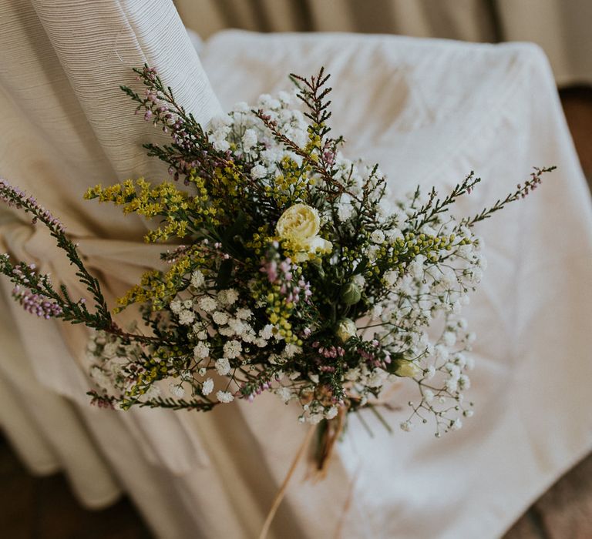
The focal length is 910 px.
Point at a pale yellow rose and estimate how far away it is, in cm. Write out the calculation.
Position in the image: (302, 231)
Edges: (288, 208), (315, 253)
Apparent size = √((315 − 288)² + (253 − 208)²) = 52 px
Actual size ≈ 3.4 cm
Depth = focal length × actual size / apparent size = 910 × 3.4 / 52 = 59.5 cm
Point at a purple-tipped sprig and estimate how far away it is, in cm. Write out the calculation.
Position in the image: (36, 303)
Edges: (12, 291), (60, 315)
Apparent size = √((60 − 12)² + (315 − 291)²) = 54 px
Actual size ≈ 3.6 cm
Depth = focal length × actual size / apparent size = 910 × 3.6 / 54 = 60.7 cm
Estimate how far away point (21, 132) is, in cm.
73.0
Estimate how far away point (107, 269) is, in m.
0.76
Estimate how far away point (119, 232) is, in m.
0.77
